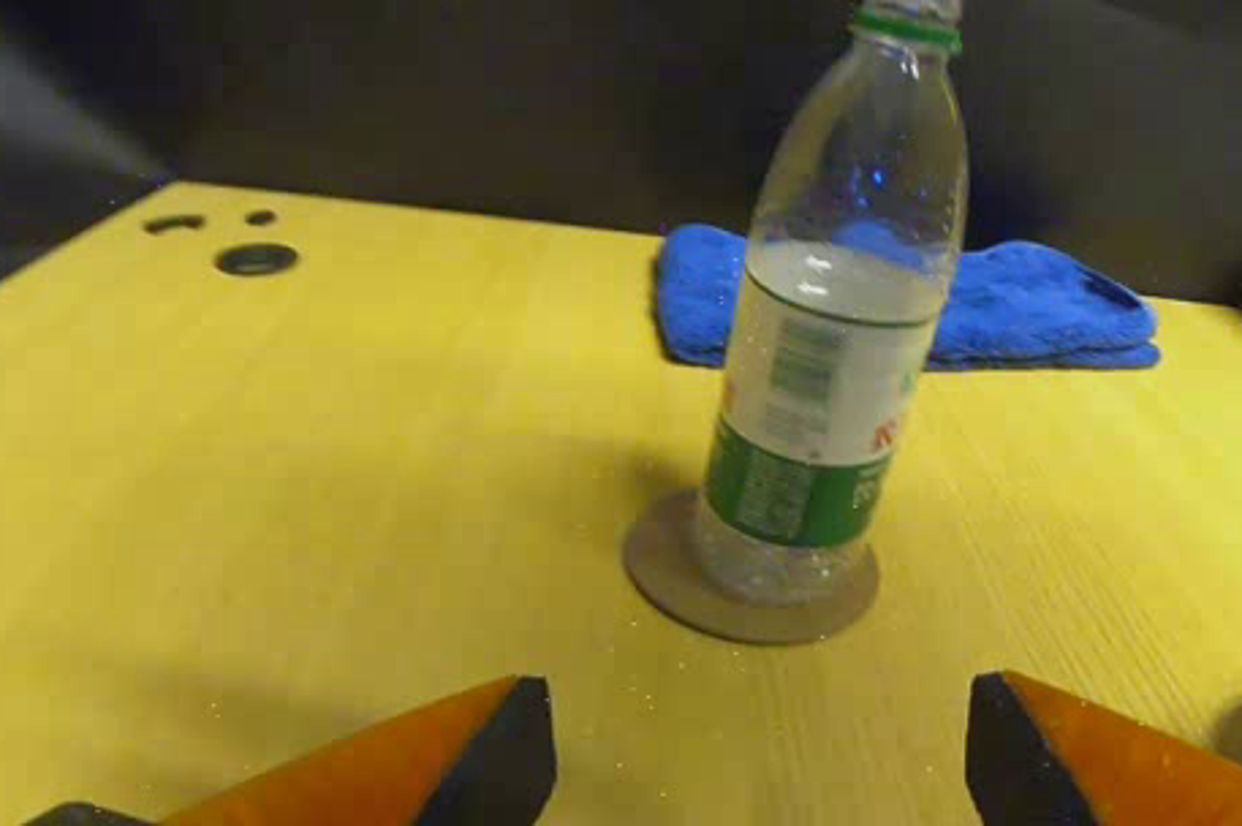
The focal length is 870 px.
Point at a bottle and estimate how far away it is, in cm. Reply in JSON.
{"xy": [860, 205], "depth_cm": 23.4}
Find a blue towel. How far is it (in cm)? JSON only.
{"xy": [1039, 313], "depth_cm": 57.3}
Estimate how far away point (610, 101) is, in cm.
58.1
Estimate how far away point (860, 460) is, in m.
0.28
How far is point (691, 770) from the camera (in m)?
0.24
